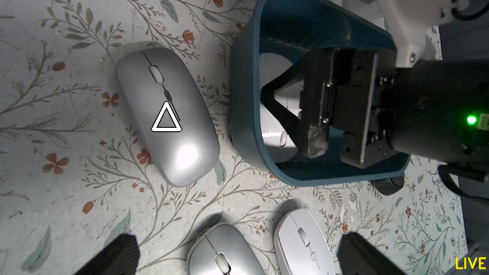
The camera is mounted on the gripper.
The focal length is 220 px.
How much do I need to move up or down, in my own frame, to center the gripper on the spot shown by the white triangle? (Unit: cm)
Up by 1.6 centimeters
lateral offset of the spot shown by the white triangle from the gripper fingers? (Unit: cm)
Left by 5.3 centimeters
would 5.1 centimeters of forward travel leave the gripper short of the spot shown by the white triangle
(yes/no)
Yes
